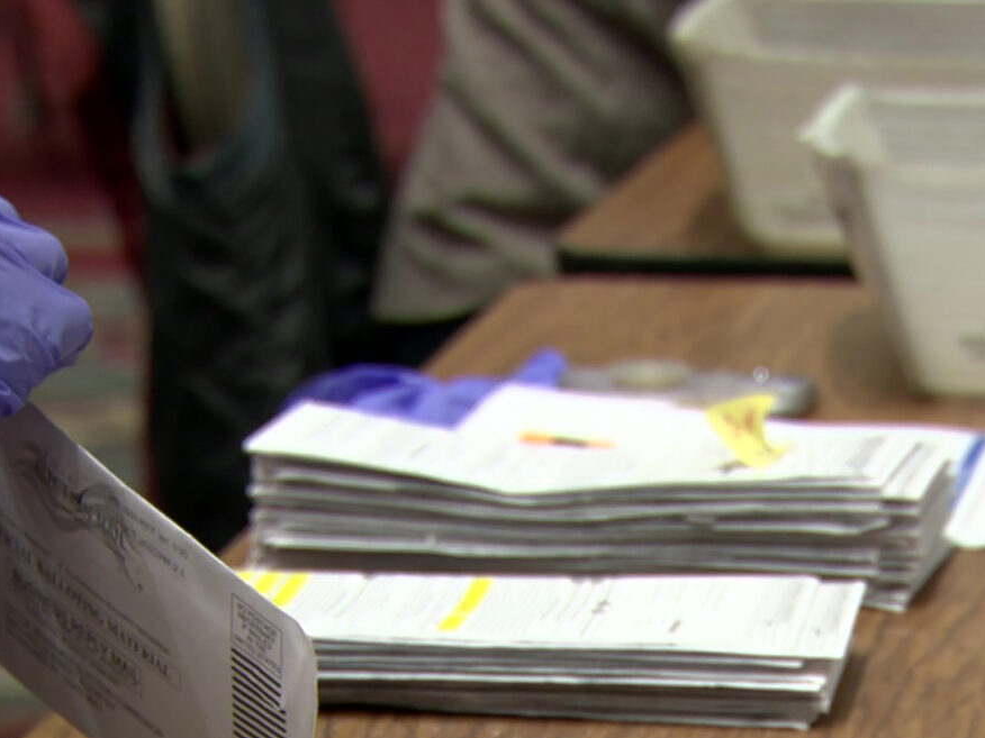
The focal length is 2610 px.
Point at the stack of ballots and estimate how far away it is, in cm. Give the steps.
Location: (598, 494)
Opposite edges: (251, 484), (945, 504)
Size in pixels = √((945 - 251)² + (504 - 484)²) = 694 px
Real size ≈ 29.9 cm
Depth = focal length · real size / size in pixels = 2610 · 29.9 / 694 = 112.4 cm
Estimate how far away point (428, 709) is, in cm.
105.6
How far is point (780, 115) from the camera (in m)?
1.534
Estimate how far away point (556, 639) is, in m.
1.039
